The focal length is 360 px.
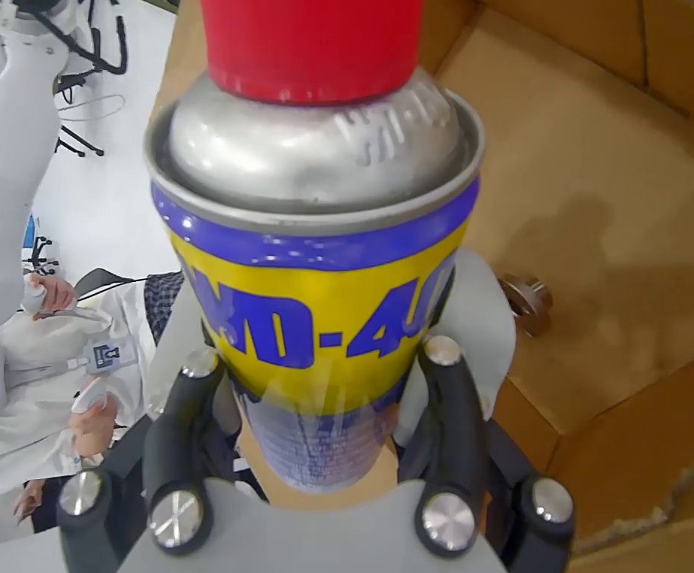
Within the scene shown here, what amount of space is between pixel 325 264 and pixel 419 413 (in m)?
0.052

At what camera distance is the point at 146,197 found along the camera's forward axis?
6.379 feet

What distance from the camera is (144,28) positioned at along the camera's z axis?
1.746 metres

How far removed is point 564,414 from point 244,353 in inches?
11.98

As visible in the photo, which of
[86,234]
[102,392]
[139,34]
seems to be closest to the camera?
[102,392]

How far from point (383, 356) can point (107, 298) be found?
994 millimetres

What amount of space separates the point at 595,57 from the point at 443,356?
0.260 m

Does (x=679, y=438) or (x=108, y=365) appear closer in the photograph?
(x=679, y=438)

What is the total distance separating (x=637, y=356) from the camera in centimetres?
25.6

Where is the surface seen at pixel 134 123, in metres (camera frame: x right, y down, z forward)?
(-1.226, -0.932, 1.931)

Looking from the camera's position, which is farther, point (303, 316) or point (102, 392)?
point (102, 392)

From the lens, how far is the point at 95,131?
2277mm

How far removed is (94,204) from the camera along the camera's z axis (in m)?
2.425

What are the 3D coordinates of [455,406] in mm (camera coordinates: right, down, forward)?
(23, 26, 79)

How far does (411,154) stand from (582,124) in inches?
10.68

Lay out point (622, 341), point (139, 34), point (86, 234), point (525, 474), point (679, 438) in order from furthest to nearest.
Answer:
point (86, 234), point (139, 34), point (622, 341), point (679, 438), point (525, 474)

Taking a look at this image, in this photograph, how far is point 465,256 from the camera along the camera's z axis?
10.9 centimetres

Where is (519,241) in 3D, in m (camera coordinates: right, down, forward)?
(0.140, -0.037, 0.297)

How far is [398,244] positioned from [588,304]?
0.273m

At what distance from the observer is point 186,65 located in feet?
0.901

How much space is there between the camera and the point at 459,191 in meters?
0.061

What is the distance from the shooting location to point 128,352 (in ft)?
2.744

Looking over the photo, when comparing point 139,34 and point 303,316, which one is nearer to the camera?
point 303,316
